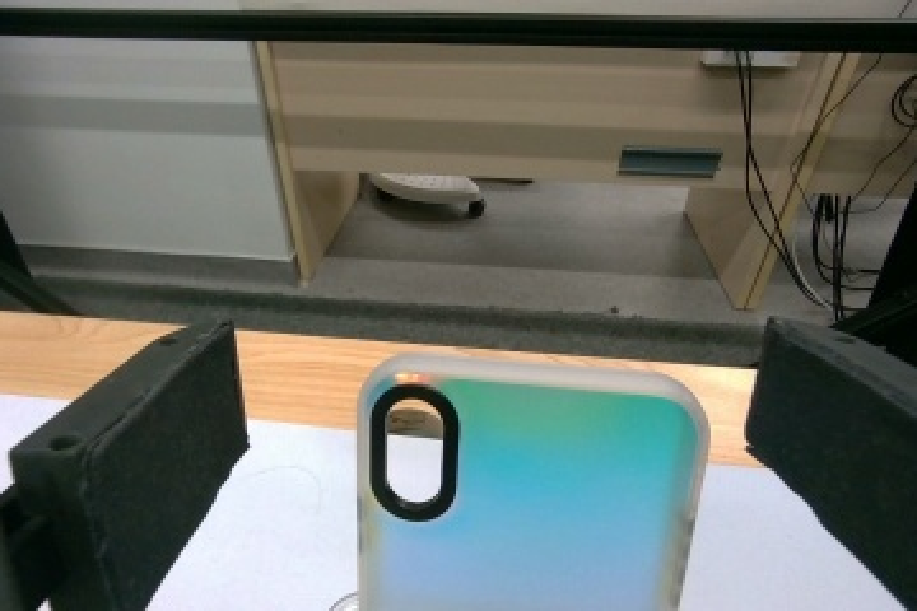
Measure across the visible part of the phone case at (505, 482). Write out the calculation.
Actual span ≈ 7.4 cm
Opposite edges: (357, 482), (701, 482)
Span in pixels = 701 - 357 = 344 px
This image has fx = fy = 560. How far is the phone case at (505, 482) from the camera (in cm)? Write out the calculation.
Depth = focal length * actual span / span in pixels = 560 * 7.4 / 344 = 12.0 cm
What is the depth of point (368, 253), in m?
1.70
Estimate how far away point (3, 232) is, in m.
1.26
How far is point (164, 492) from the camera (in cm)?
6.8
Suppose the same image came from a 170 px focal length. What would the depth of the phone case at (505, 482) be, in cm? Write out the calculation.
Depth = focal length * actual span / span in pixels = 170 * 7.4 / 344 = 3.7 cm
